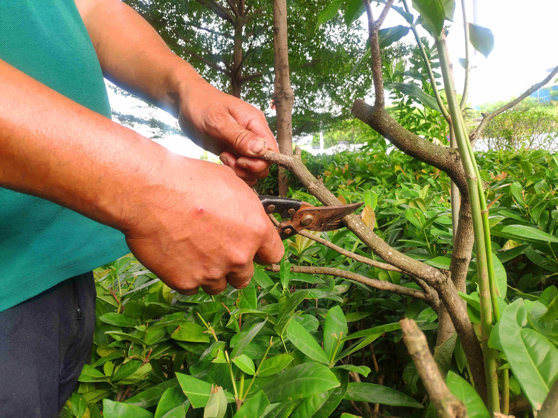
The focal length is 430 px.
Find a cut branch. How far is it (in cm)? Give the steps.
Pixel: (396, 261)
Edges: (269, 151), (485, 381)
Apparent size = sqrt((485 - 269)^2 + (381 - 151)^2) = 316 px
True size ≈ 29.9 cm
Distance from the camera = focal length * true size / apparent size = 430 * 29.9 / 316 = 40.7 cm
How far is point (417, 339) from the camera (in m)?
0.175
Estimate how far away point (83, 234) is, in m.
0.488
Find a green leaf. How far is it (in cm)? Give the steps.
Pixel: (379, 395)
Edges: (347, 389), (423, 407)
Apparent size = sqrt((423 - 347)^2 + (407 - 389)^2) = 78 px
True size ≈ 7.2 cm
Distance from the camera = focal length * true size / apparent size = 430 * 7.2 / 78 = 39.7 cm
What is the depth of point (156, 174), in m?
0.346
